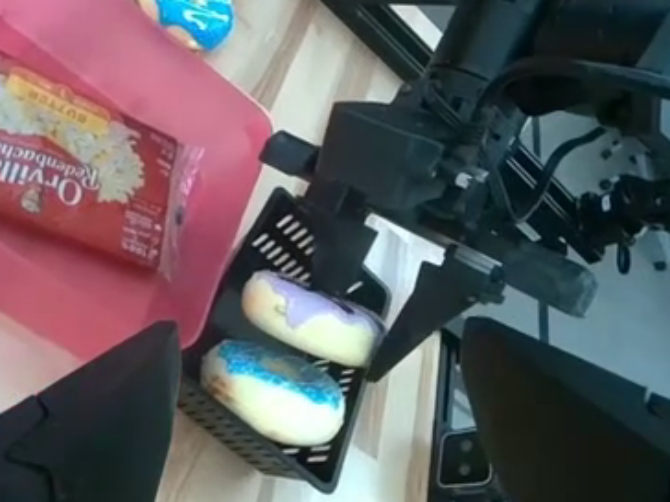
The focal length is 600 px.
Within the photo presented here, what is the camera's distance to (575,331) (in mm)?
2655

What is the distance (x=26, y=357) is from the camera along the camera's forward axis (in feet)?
0.93

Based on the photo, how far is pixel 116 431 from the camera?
0.07 metres

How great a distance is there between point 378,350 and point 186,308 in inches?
4.03

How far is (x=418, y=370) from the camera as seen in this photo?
0.50 metres

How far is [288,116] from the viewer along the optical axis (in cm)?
52.2

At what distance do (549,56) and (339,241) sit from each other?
0.13 meters

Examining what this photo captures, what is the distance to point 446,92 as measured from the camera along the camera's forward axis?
0.933ft

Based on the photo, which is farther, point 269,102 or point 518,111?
point 269,102

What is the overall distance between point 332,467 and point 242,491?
0.184 feet

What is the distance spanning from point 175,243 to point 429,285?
6.28 inches

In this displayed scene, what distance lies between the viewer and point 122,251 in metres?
0.33

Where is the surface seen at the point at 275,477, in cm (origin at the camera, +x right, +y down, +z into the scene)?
(-3.7, 13.6, 35.8)

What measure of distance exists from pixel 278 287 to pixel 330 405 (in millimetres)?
70

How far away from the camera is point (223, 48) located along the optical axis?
1.632 feet

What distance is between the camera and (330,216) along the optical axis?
1.028 ft

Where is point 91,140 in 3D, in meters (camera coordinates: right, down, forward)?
(-0.146, -0.066, 0.344)

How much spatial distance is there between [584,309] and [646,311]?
3344 mm

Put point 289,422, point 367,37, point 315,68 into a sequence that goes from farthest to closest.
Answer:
point 367,37
point 315,68
point 289,422

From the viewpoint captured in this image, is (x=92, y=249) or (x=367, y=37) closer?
(x=92, y=249)

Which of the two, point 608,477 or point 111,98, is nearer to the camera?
point 608,477

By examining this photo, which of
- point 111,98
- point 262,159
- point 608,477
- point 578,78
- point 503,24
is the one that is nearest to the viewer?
point 608,477

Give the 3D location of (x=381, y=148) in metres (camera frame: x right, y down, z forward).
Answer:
(0.019, -0.042, 0.248)
